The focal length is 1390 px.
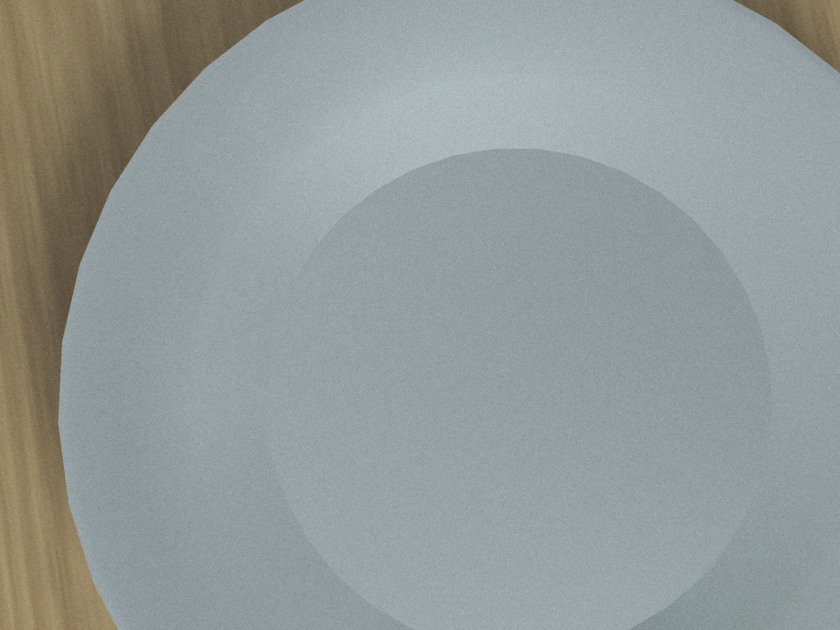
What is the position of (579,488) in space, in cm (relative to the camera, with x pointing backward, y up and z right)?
(-36.4, -4.6, 4.2)

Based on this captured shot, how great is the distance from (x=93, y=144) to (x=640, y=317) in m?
0.157

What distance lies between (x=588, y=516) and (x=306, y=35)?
0.482 feet

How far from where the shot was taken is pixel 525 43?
37.4cm

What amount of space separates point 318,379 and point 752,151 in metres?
0.131

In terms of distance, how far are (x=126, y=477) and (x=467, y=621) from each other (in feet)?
0.312

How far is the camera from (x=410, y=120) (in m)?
0.376

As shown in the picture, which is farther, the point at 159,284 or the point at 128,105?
the point at 128,105

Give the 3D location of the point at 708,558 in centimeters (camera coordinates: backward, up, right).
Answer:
(-36.1, -6.3, 7.5)

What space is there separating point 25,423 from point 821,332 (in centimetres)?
21.3

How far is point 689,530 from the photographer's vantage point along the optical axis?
0.362m

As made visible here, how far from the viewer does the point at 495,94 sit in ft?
1.237

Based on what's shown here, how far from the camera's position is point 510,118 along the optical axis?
0.378 metres

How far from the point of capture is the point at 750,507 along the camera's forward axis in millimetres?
363

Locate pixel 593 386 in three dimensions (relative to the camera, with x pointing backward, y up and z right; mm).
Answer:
(-369, -19, 46)

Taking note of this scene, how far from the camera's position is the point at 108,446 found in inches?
13.80

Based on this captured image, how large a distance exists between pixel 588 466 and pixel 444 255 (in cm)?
6.8

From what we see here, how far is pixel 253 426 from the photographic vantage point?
0.366 metres

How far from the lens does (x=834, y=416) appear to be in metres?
0.362
